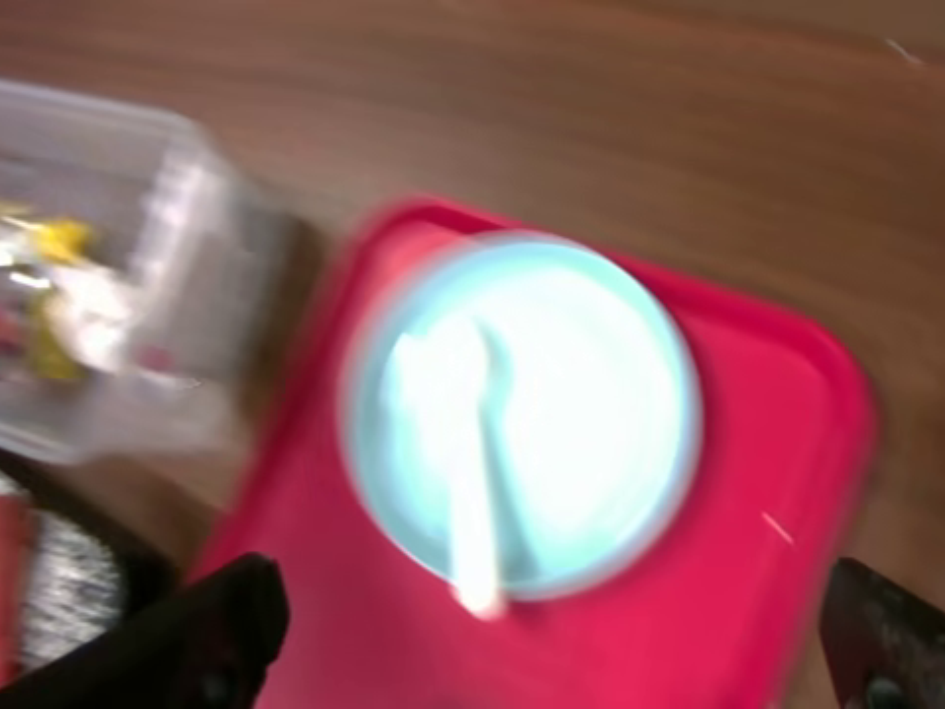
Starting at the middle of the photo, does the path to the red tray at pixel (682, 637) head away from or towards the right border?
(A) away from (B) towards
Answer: B
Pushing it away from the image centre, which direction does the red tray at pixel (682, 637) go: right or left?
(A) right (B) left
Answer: A
